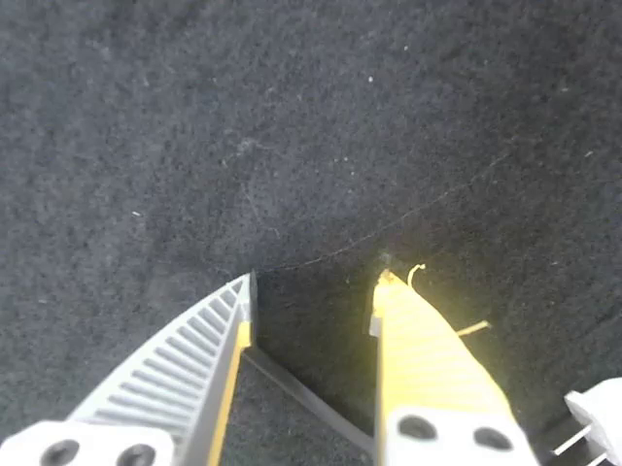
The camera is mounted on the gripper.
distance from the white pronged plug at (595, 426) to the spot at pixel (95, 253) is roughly 0.147 meters
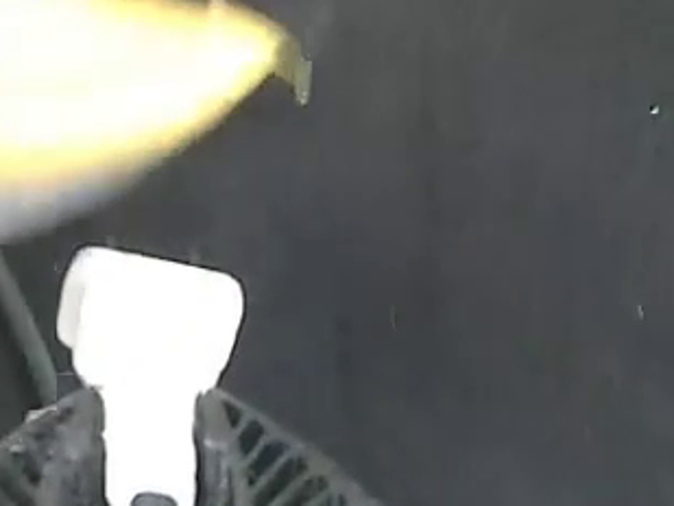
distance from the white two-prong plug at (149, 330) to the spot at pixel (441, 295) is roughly 0.105 meters
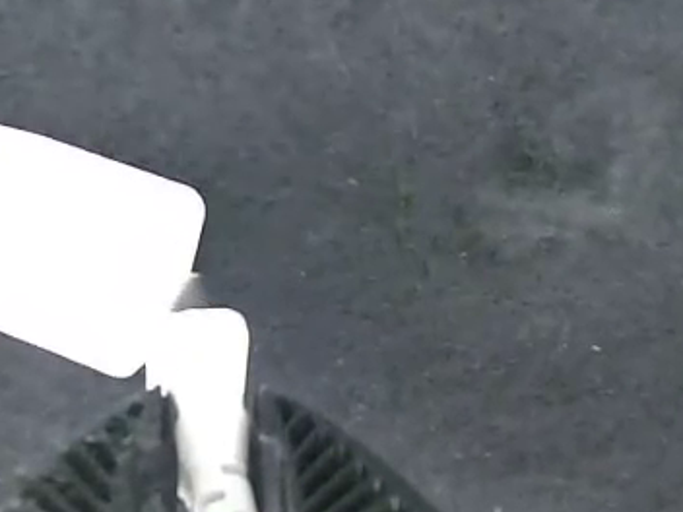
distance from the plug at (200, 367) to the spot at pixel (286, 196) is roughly 0.039 meters
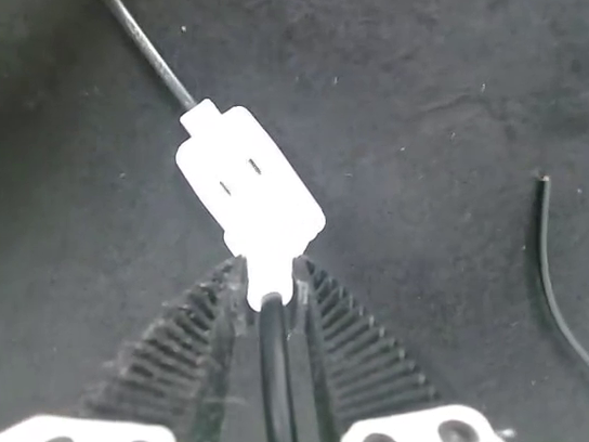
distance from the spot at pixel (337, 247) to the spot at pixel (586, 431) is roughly 0.149 meters
